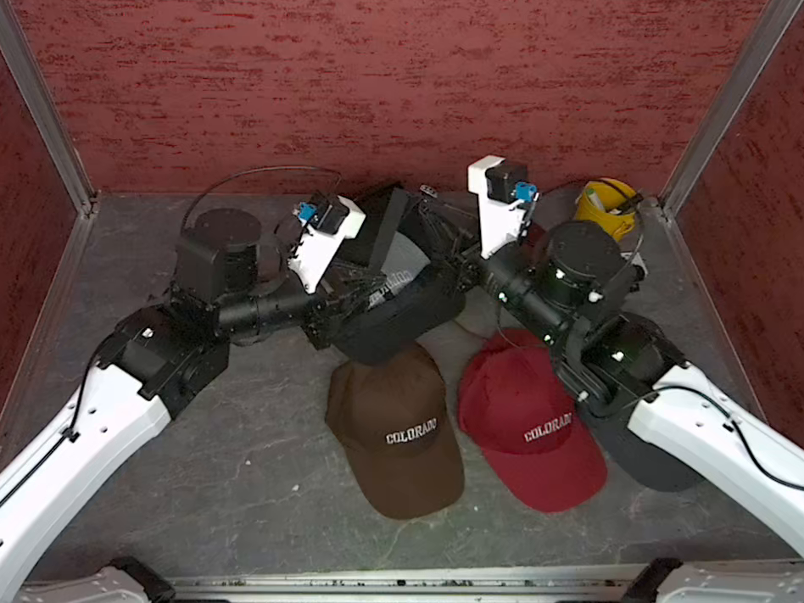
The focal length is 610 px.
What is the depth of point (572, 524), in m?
0.848
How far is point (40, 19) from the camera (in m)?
0.974
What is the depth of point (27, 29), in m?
0.990
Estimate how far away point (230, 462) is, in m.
0.896
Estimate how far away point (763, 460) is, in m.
0.454
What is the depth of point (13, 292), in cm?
102.4
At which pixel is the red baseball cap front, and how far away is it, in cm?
(522, 417), 85.6 cm
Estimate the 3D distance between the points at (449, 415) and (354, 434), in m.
0.163
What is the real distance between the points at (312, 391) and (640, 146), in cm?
77.2
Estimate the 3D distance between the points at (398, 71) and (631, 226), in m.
0.491
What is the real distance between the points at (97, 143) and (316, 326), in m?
0.789
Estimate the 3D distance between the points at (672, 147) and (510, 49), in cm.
41.8
